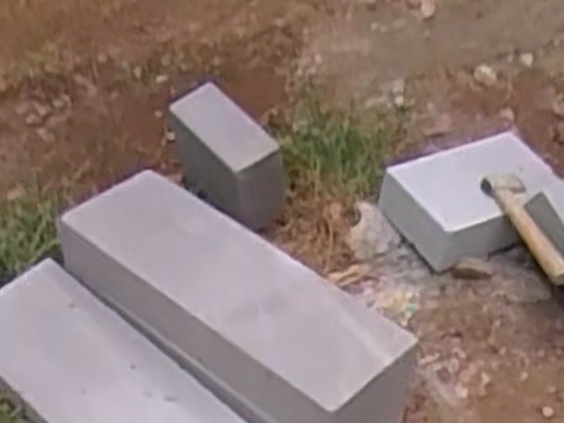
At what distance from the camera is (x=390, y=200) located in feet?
5.917

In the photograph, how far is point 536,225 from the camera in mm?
1673

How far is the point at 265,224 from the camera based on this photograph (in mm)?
1807

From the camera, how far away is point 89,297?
1.557m

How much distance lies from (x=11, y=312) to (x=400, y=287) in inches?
26.52

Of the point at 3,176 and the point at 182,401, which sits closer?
the point at 182,401

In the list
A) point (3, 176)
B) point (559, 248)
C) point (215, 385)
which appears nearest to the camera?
point (215, 385)

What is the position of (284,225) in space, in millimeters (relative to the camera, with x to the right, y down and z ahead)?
(5, 26, 1790)

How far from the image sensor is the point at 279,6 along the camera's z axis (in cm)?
259.5

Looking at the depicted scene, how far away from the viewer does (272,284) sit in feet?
4.797

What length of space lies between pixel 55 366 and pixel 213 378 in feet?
0.871

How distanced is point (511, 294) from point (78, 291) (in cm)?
75.0

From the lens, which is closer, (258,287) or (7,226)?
(258,287)

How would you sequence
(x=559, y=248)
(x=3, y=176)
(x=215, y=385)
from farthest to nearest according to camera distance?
(x=3, y=176) → (x=559, y=248) → (x=215, y=385)

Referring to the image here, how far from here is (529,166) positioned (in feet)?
5.805

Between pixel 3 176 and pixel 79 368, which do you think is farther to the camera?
pixel 3 176

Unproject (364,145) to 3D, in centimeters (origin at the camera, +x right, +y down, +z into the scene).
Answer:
(16.1, -12.7, 188.2)

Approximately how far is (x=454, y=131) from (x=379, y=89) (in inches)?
7.74

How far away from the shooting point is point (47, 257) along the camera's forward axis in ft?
5.281

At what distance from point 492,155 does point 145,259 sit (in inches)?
27.32

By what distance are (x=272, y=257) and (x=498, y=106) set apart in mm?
768

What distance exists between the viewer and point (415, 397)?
1526 mm

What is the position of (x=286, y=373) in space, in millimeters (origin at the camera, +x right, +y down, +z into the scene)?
(6, 227, 1349)
